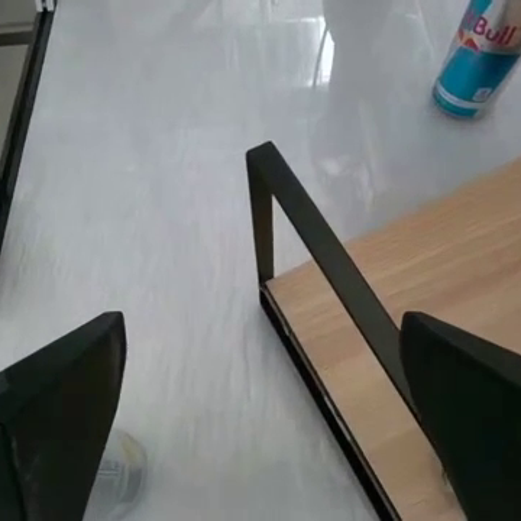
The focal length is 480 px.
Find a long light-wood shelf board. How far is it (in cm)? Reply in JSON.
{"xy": [505, 258], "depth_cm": 28.9}
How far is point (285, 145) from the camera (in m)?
0.403
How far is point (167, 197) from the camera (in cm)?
39.2
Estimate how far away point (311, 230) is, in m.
0.166
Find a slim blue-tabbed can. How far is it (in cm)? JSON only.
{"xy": [502, 22], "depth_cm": 31.8}
